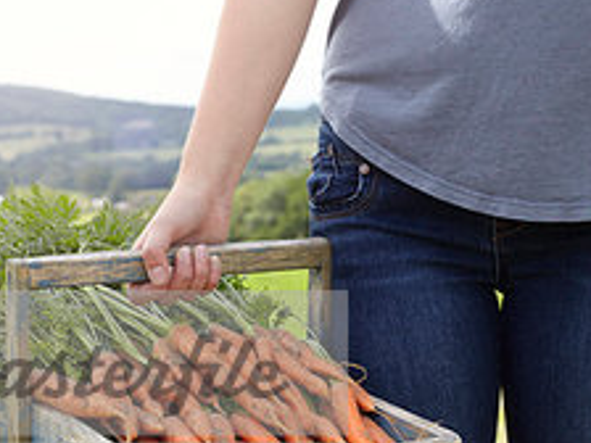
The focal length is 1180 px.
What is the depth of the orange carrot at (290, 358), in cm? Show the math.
Edges: (259, 331), (324, 393)
Physical size ≈ 10.6 cm
Apparent size = sqrt((324 - 259)^2 + (393 - 331)^2) = 90 px
Distance from the camera = focal length * physical size / apparent size = 1180 * 10.6 / 90 = 139.0 cm
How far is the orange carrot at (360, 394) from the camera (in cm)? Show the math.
Edges: (350, 379), (373, 413)
Physical size ≈ 4.6 cm
Apparent size = sqrt((373 - 350)^2 + (413 - 379)^2) = 41 px
Distance from the camera = focal length * physical size / apparent size = 1180 * 4.6 / 41 = 132.4 cm
